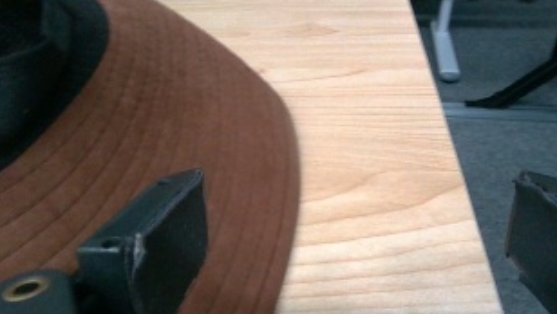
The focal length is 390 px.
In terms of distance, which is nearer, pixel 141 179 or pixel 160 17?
pixel 141 179

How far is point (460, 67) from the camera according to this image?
54.77 inches

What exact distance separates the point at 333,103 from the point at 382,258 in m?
0.112

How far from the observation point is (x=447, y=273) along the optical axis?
0.464 feet

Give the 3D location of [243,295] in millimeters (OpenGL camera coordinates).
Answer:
(-12, -50, -140)

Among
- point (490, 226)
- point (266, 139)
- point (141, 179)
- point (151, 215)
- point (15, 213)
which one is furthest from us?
point (490, 226)

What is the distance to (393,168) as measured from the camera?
0.187 m

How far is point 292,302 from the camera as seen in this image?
140mm

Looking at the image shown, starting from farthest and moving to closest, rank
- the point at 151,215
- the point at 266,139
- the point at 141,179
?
1. the point at 266,139
2. the point at 141,179
3. the point at 151,215

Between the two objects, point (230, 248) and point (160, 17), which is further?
point (160, 17)

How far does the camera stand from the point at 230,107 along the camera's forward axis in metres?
0.201

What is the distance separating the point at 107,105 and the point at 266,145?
2.82 inches

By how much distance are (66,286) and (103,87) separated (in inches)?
4.26

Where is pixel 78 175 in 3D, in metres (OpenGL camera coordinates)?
(-0.067, -0.007, -0.139)

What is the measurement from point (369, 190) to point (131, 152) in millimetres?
102

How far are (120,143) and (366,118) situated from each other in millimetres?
128

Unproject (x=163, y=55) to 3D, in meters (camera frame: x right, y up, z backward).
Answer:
(-0.053, 0.047, -0.191)

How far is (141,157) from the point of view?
15.6 centimetres

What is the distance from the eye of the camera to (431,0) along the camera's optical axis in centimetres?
183.9

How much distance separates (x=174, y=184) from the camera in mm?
93

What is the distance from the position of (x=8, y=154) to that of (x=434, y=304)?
14.7 cm

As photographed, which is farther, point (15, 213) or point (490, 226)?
point (490, 226)

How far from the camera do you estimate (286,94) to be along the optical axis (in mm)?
246
